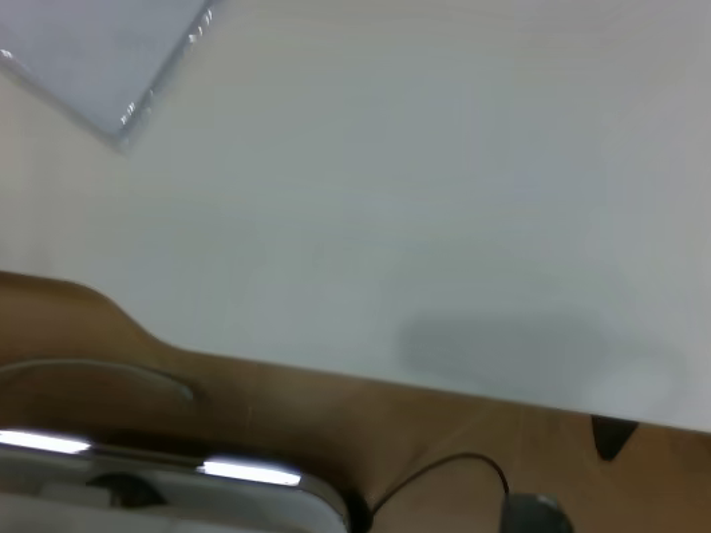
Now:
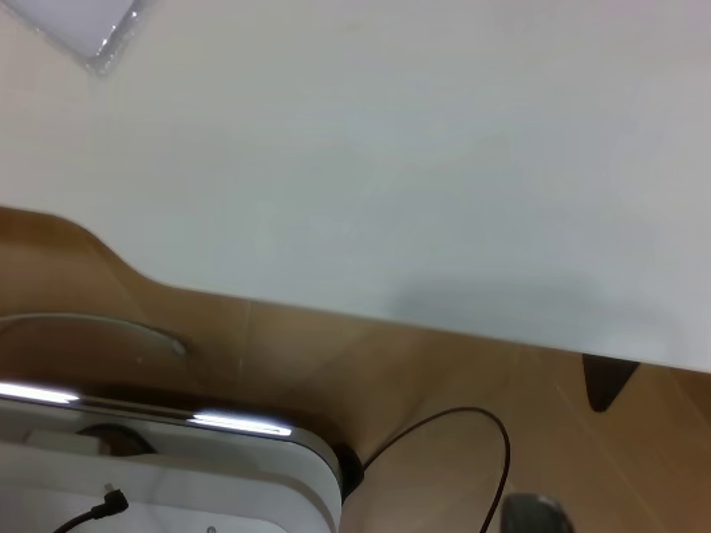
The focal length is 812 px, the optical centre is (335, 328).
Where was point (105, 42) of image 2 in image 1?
[124, 119]
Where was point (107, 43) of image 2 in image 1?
[127, 120]
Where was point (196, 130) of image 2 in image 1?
[209, 201]
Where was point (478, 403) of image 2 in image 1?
[485, 449]
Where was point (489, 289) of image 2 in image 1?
[491, 352]
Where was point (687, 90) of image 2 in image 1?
[679, 162]
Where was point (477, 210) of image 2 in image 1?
[478, 277]
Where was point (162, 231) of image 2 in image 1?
[176, 296]
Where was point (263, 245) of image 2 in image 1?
[272, 310]
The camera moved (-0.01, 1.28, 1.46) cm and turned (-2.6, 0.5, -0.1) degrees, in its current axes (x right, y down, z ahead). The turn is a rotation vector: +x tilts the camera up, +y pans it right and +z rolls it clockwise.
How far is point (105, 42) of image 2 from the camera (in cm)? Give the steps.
Same point in image 1: (124, 119)
Lens distortion: small
Without the rotation = (124, 119) rotated by (2.6, -0.5, 0.1) degrees = (114, 78)
Shift in y = 78 - 42 = 36 px
Pixels from centre = 78 - 328 = -250 px
Depth = (focal length * move down - pixels from centre * move ahead) / shift = (812 * 1.28 - (-250) * 1.46) / 36 = (1039.36 - (-365)) / 36 = 1404.36 / 36 = 39.0 cm
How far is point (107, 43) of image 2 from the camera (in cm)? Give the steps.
Same point in image 1: (127, 120)
Lens distortion: small
Without the rotation = (127, 120) rotated by (2.6, -0.5, 0.1) degrees = (117, 79)
Shift in y = 79 - 43 = 36 px
Pixels from centre = 79 - 328 = -249 px
Depth = (focal length * move down - pixels from centre * move ahead) / shift = (812 * 1.28 - (-249) * 1.46) / 36 = (1039.36 - (-363.54)) / 36 = 1402.9 / 36 = 39.0 cm
